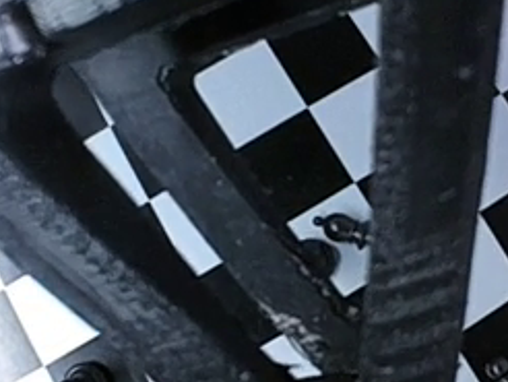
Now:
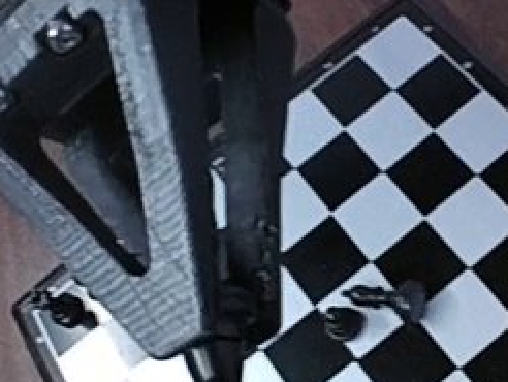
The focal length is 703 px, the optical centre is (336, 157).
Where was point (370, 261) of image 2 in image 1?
[354, 181]
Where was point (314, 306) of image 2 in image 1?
hidden
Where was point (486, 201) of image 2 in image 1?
out of view
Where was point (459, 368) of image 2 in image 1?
hidden
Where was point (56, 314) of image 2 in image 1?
out of view
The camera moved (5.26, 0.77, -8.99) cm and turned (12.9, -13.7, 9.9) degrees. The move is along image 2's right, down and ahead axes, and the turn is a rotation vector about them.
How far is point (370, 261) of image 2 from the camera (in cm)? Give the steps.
In image 1: (354, 181)
Lens distortion: small
With the camera's turn undone = (354, 181) rotated by (-12.9, 13.7, -9.9) degrees = (549, 328)
Shift in x = 549 − 370 = 179 px
Pixels from centre = 549 − 336 = 213 px
Depth = (focal length × move right − pixels from centre × move ahead) / shift = (703 × 5.26 − 213 × (-8.99)) / 179 = (3697.78 − (-1914.87)) / 179 = 5612.65 / 179 = 31.4 cm
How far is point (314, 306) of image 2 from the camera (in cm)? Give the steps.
In image 1: hidden, so can't triangulate
Depth by eye ≈ 31.2 cm
